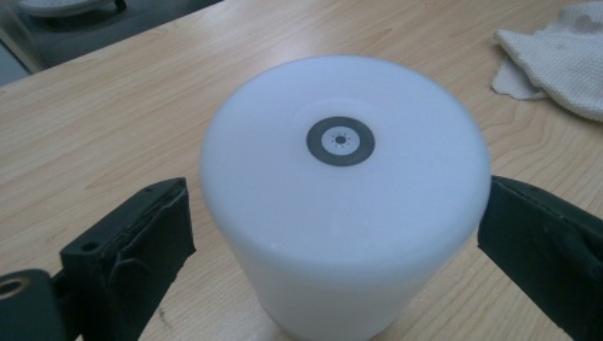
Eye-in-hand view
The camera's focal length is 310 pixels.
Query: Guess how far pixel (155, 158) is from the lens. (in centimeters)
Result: Roughly 24 centimeters from the viewpoint.
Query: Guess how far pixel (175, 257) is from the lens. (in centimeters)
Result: Roughly 8 centimeters from the viewpoint.
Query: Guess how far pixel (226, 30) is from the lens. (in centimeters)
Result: Roughly 35 centimeters from the viewpoint.
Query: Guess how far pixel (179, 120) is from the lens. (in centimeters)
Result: Roughly 27 centimeters from the viewpoint.
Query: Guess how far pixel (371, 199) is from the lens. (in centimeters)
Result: Roughly 8 centimeters from the viewpoint.
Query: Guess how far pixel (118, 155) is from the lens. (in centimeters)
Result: Roughly 25 centimeters from the viewpoint.
